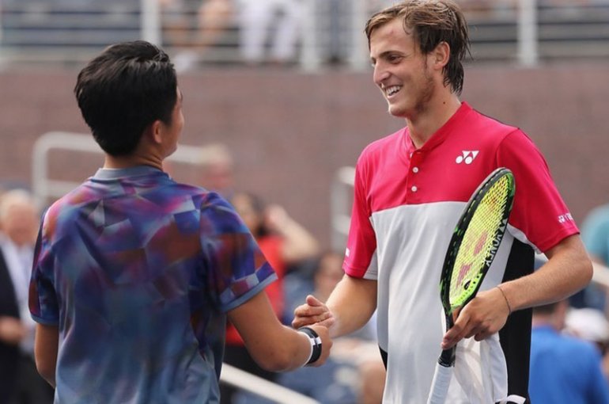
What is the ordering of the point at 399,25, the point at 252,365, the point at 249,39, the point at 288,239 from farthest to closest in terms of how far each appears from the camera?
the point at 249,39
the point at 288,239
the point at 252,365
the point at 399,25

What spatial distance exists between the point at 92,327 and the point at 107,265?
173mm

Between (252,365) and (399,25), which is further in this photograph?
(252,365)

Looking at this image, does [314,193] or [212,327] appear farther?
[314,193]

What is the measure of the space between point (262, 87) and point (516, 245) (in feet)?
56.1

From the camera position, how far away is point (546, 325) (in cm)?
1299

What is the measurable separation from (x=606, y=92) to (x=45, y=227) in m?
18.4

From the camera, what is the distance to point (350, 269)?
902 cm

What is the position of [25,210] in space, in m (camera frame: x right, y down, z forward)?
(-1.94, 0.06, 18.56)

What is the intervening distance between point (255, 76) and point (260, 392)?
10.5 metres

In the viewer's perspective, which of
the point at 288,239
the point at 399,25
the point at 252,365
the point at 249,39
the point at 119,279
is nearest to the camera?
the point at 119,279

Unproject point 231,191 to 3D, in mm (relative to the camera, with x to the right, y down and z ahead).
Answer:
(-590, -86, 21516)

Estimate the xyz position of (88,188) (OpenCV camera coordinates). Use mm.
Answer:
(-585, -38, 7234)

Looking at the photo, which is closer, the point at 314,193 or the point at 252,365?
the point at 252,365

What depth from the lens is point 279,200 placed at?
81.9 ft

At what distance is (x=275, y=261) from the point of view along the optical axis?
19.5 meters

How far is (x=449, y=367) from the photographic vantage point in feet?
25.4

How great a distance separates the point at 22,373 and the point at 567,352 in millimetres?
6326

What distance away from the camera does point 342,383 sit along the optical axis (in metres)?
18.7

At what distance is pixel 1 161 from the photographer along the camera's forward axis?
24.6m

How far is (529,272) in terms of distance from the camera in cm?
829

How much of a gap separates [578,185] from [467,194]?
17097 millimetres

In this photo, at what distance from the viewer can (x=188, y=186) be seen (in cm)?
718
